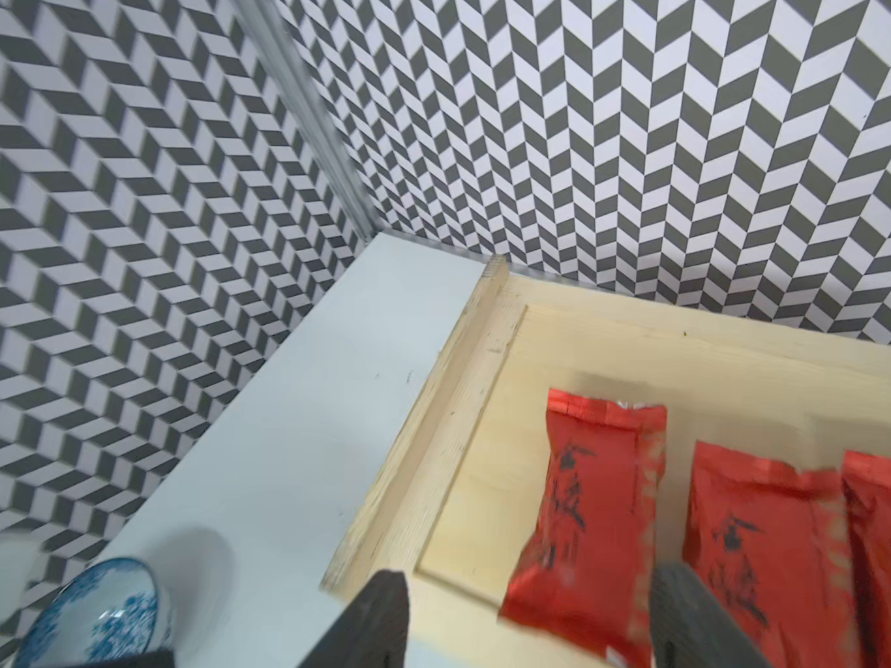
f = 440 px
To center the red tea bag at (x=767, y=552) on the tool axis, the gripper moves 4 in right and 2 in down.
